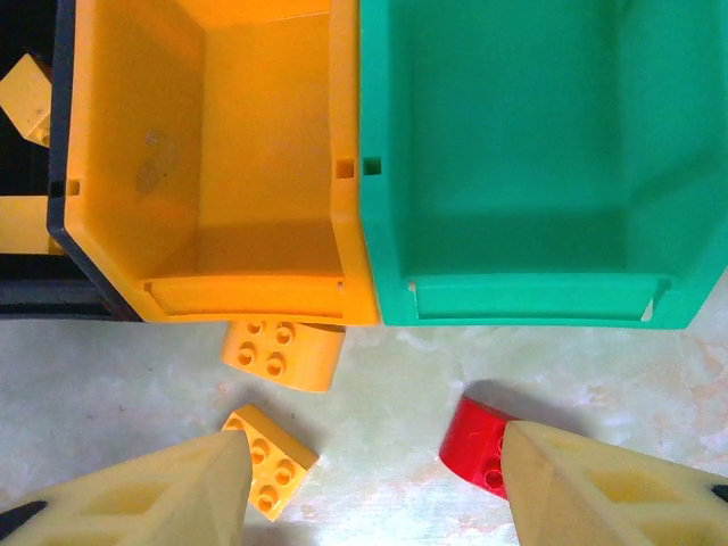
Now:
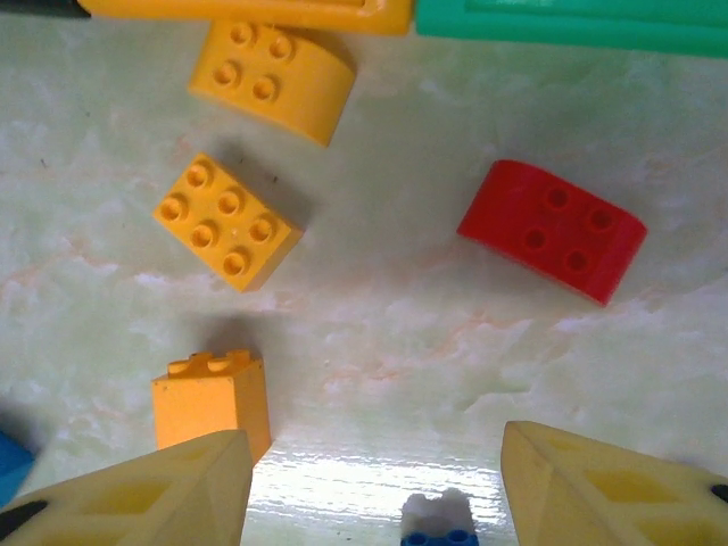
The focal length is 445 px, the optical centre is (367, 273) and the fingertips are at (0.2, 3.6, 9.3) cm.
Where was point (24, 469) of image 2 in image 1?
out of view
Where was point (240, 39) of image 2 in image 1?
[254, 328]
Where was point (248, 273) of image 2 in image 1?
[277, 507]
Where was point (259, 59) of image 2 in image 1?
[269, 344]
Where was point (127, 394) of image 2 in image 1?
out of view
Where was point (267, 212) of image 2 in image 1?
[286, 457]
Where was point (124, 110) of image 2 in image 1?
[176, 366]
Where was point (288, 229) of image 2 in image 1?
[303, 471]
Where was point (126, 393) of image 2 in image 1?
out of view
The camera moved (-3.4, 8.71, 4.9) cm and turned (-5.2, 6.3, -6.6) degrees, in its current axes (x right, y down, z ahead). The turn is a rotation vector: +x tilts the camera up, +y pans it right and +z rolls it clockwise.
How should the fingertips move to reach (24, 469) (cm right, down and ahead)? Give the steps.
Match in image 1: out of view, so can't triangulate
Depth ≈ 19.1 cm
Right of the camera ≈ -14.9 cm
Down from the camera ≈ 8.5 cm
Offset = (right, down, depth) − fingertips = (-14.9, 8.5, 19.1) − (0.2, 3.6, 9.3) = (-15.1, 4.9, 9.8) cm
Between the fingers? no
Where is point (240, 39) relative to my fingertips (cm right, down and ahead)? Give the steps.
Match in image 1: (254, 328)
Lens distortion: small
With the camera's turn undone = (254, 328) rotated by (5.2, -6.3, 6.6) degrees = (198, 272)
Disparity in y = 272 − 39 = 233 px
Pixels from centre = 272 − 273 = -1 px
Depth = (focal length × move down − pixels from centre × move ahead) ÷ disparity = (445 × 8.71 − (-1) × 4.9) ÷ 233 = (3875.95 − (-4.9)) ÷ 233 = 3880.85 ÷ 233 = 16.7 cm
Right of the camera = (x − centre x) × depth ÷ focal length = (240 − 367) × 16.7 ÷ 445 = -4.8 cm
Down from the camera = (y − centre y) × depth ÷ focal length = (39 − 273) × 16.7 ÷ 445 = -8.8 cm
Offset = (right, down, depth) − fingertips = (-4.8, -8.8, 16.7) − (0.2, 3.6, 9.3) = (-5.0, -12.4, 7.4) cm
Between the fingers? no
